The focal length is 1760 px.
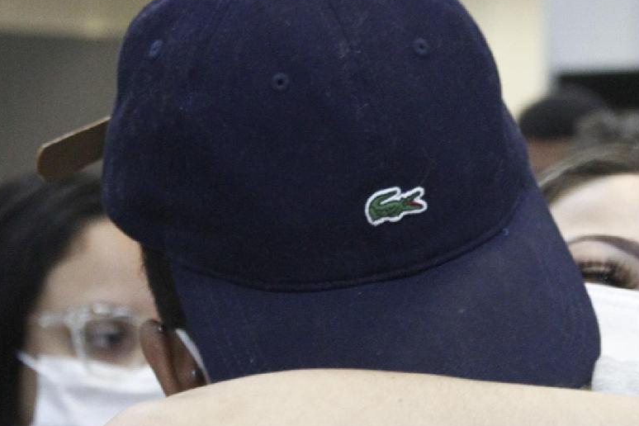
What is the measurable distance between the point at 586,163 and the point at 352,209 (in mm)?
476

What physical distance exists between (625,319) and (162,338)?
0.29m

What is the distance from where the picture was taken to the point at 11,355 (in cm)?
193

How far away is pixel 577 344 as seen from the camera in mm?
930

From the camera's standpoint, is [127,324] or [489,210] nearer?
[489,210]

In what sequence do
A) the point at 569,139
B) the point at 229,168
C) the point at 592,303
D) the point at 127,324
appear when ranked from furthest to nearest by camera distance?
the point at 569,139
the point at 127,324
the point at 592,303
the point at 229,168

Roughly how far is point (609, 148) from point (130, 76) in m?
0.56

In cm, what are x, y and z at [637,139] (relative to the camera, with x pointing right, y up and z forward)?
(27, 6, 147)

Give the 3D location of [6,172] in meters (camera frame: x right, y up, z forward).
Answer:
(-2.35, 0.29, 13.54)

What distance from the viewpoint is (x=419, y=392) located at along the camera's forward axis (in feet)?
2.82

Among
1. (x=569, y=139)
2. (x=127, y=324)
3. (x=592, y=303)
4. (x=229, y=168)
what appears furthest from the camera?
(x=569, y=139)

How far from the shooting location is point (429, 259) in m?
0.88

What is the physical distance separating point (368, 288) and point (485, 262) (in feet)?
0.21

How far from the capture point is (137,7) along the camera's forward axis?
1341cm

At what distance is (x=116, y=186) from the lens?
89 cm

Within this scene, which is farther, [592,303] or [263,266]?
[592,303]

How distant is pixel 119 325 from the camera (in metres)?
1.99

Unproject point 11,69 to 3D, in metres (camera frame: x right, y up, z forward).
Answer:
(-2.35, 1.09, 13.84)

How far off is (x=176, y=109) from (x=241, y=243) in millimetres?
71

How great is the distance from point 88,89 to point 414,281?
43.5 ft

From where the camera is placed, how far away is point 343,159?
2.76 feet

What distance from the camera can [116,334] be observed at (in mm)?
1992

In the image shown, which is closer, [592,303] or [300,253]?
[300,253]
